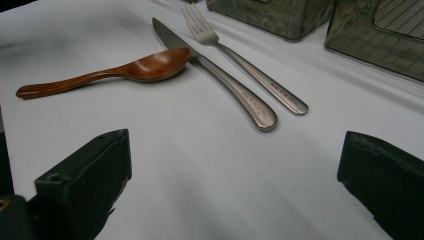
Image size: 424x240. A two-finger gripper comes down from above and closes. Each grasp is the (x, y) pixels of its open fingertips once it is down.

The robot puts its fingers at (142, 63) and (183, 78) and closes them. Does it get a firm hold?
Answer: Yes

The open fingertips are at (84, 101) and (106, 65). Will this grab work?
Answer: Yes

